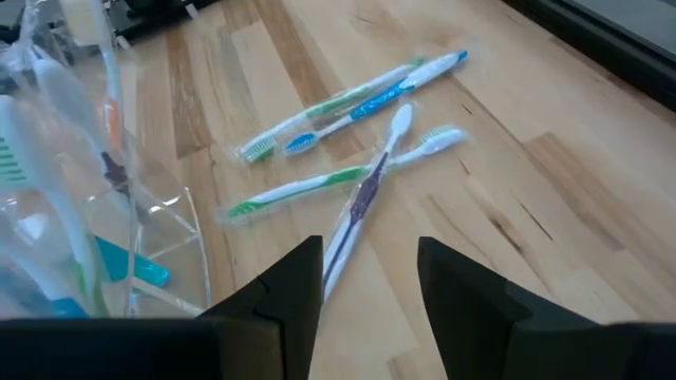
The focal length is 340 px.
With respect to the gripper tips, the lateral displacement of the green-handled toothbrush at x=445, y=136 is seven centimetres right.
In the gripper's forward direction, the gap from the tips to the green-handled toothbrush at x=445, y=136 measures sixteen centimetres.
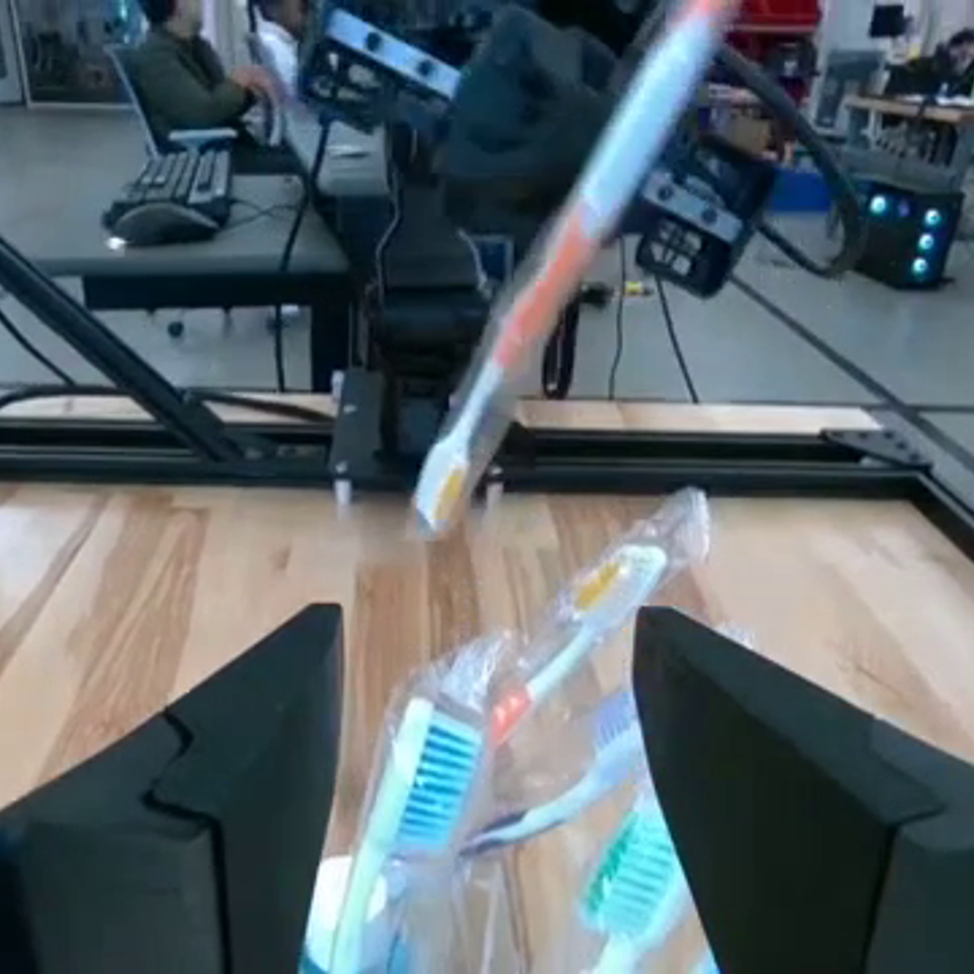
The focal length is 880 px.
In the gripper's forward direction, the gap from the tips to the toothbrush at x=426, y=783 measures four centimetres.
